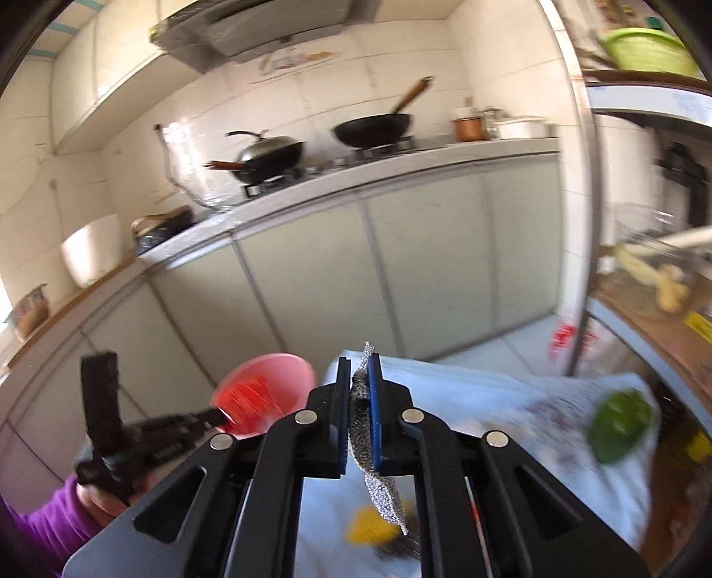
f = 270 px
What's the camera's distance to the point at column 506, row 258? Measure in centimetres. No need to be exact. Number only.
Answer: 85
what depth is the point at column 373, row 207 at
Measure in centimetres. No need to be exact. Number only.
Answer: 75
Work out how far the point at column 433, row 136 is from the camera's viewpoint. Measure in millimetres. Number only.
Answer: 1159
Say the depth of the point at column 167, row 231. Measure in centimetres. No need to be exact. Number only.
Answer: 83
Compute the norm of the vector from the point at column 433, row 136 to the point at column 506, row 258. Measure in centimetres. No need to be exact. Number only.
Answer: 73
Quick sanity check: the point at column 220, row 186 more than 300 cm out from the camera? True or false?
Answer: false
